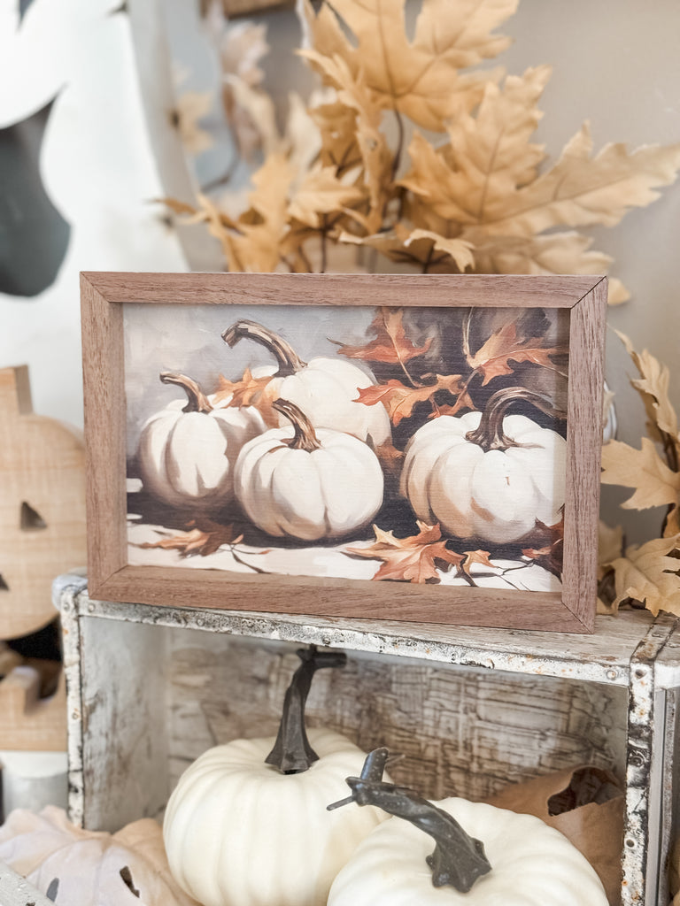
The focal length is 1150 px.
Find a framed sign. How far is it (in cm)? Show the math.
Pixel: (346, 443)
Endpoints: (85, 428), (597, 457)
Size in the image = √((597 − 85)² + (457 − 428)²) = 513 px
Physical size ≈ 29.8 cm
Depth = focal length × physical size ÷ size in the image = 1150 × 29.8 ÷ 513 = 66.8 cm
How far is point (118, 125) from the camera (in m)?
0.926
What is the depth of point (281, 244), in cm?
82.1
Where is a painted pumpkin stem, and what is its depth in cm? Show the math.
Pixel: (428, 819)
Endpoints: (361, 771), (481, 875)
Size in the image = √((481 − 361)² + (875 − 771)²) = 159 px
Physical size ≈ 8.4 cm
Depth = focal length × physical size ÷ size in the image = 1150 × 8.4 ÷ 159 = 60.8 cm
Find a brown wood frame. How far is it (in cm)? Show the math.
Pixel: (342, 592)
Endpoints: (88, 436), (599, 464)
Size in the image = √((599 − 88)² + (464 − 436)²) = 512 px
Physical size ≈ 29.7 cm
Depth = focal length × physical size ÷ size in the image = 1150 × 29.7 ÷ 512 = 66.7 cm
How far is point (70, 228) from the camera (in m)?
0.922
